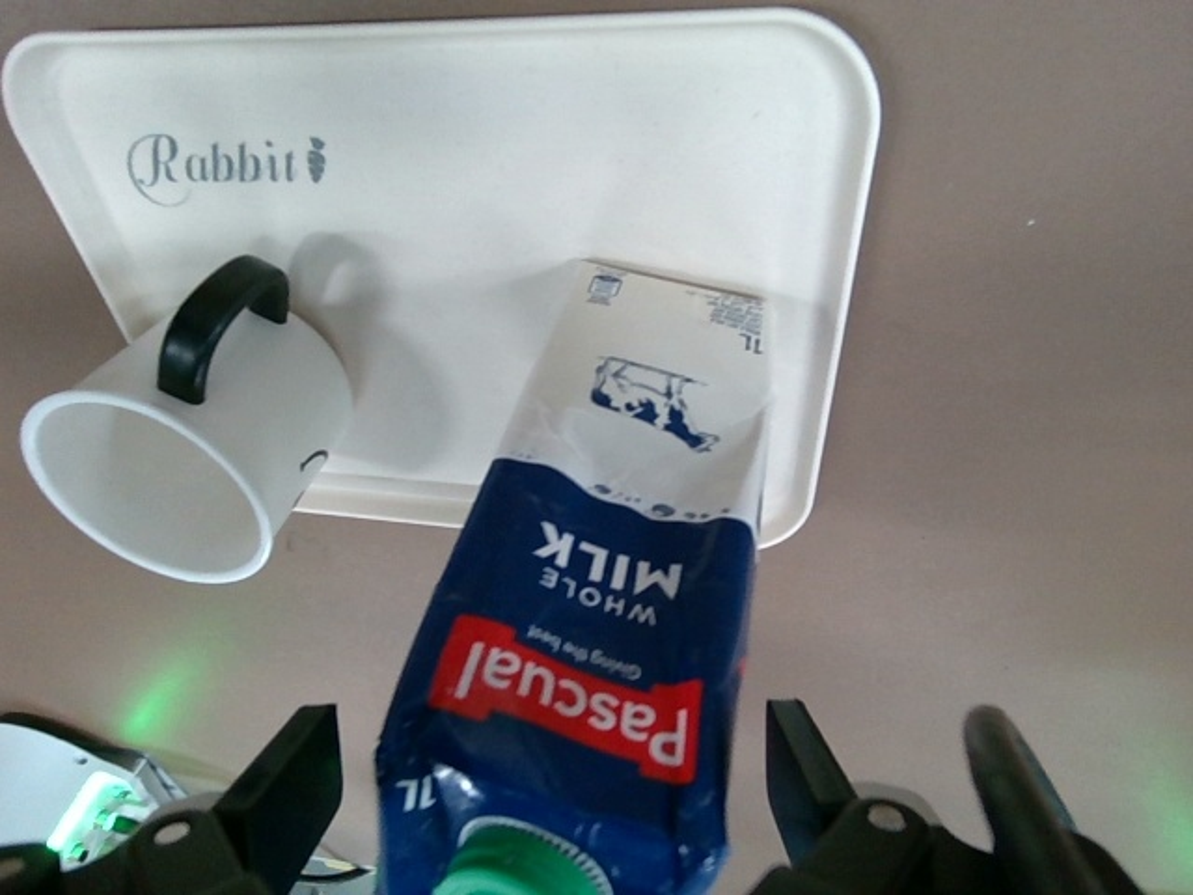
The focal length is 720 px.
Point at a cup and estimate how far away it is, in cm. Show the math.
Location: (179, 455)
Edges: (85, 532), (332, 349)
Size in the image = √((332 - 85)² + (532 - 349)²) = 307 px
True size ≈ 12.1 cm
Distance from the camera = focal length · true size / size in the image = 720 · 12.1 / 307 = 28.4 cm
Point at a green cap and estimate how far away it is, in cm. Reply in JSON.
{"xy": [498, 858], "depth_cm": 13.1}
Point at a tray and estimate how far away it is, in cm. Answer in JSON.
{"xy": [429, 168], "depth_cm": 26.1}
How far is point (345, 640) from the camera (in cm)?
47.7
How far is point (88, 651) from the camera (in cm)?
56.0
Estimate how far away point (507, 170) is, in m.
0.26
